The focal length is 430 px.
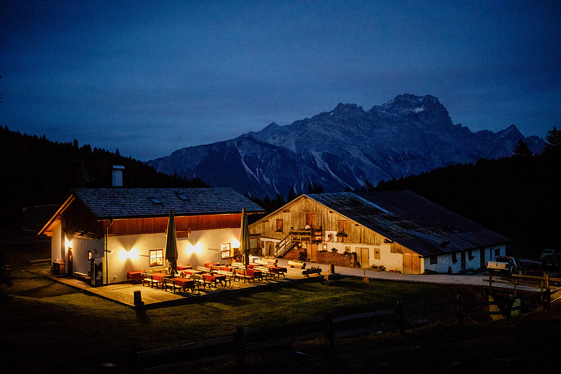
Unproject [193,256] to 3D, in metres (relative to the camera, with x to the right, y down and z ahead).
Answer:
(-5.99, 4.81, 29.81)

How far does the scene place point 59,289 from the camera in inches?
993

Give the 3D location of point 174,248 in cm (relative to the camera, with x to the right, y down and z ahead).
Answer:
(-598, 347, 2427)

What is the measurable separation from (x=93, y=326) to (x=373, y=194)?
3462cm

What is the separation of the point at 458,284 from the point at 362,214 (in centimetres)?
1290

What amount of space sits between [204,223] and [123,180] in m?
7.81

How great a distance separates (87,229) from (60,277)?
172 inches

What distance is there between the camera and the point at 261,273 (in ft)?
88.9

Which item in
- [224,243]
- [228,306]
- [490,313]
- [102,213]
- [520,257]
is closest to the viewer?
[490,313]

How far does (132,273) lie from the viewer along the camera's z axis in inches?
1019

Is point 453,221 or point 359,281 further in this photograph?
point 453,221

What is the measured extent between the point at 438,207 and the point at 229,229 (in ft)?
90.6

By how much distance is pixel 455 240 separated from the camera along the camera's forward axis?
37.8m

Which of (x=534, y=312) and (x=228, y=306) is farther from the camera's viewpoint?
(x=228, y=306)

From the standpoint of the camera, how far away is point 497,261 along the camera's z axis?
32.4 metres

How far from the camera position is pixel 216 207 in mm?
31938

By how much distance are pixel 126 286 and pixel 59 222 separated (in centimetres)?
888

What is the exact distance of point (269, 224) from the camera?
44.4m

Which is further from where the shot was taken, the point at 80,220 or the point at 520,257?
the point at 520,257

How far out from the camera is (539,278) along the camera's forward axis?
2308 cm

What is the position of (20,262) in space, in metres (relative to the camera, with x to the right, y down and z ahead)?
(-20.91, 6.04, 34.69)

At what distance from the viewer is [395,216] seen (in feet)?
134

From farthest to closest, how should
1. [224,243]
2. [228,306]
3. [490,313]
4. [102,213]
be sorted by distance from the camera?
[224,243] → [102,213] → [228,306] → [490,313]
